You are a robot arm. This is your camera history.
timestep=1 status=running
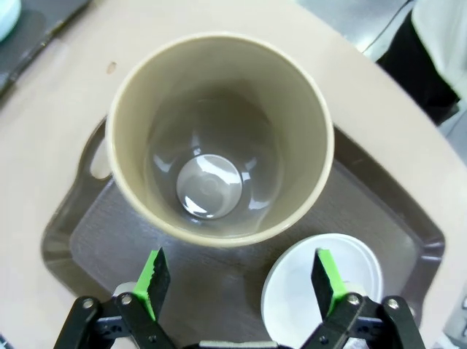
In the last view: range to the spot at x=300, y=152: 4.9 inches
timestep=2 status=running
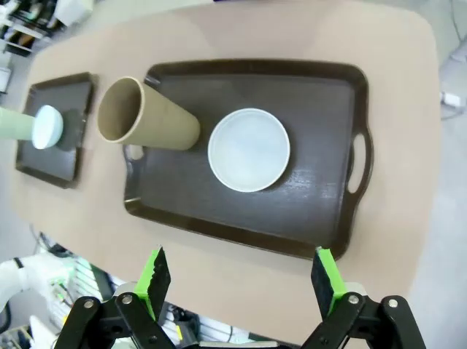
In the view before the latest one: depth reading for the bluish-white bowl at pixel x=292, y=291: 8.1 inches
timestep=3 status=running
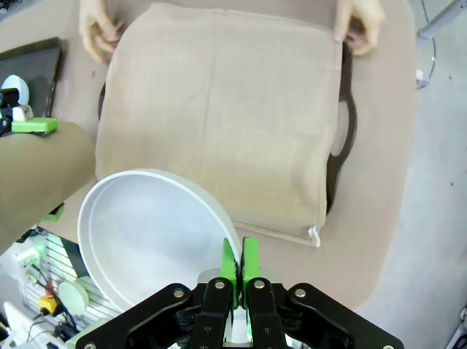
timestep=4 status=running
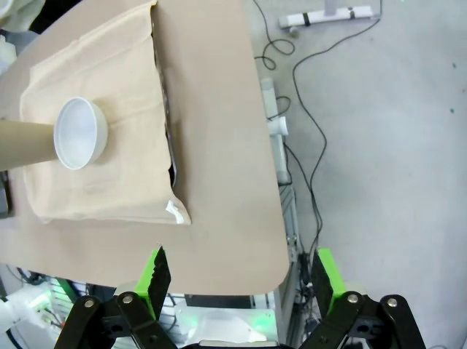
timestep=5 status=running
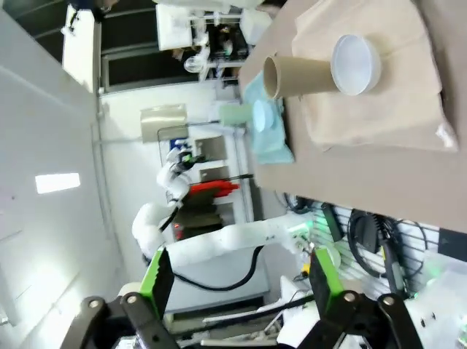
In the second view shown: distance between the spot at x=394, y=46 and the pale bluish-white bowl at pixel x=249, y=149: 11.6 inches
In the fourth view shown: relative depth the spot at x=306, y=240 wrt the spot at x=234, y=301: 27.4 inches
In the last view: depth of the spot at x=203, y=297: 172.8 inches
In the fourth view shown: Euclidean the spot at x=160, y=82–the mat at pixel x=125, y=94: 2.7 inches
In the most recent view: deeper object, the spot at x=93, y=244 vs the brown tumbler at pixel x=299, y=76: The spot at x=93, y=244
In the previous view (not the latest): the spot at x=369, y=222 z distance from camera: 44.3 inches
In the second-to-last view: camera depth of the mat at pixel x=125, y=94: 14.6 inches
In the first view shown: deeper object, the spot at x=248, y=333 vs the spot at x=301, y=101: The spot at x=248, y=333
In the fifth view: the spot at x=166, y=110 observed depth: 168.8 inches
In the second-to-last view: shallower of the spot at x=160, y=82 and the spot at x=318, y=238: The spot at x=160, y=82
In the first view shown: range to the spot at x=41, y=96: 9.5 inches
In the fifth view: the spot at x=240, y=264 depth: 176.3 inches
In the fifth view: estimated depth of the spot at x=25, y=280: 66.7 inches
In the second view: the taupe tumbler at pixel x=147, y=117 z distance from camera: 11.6 inches
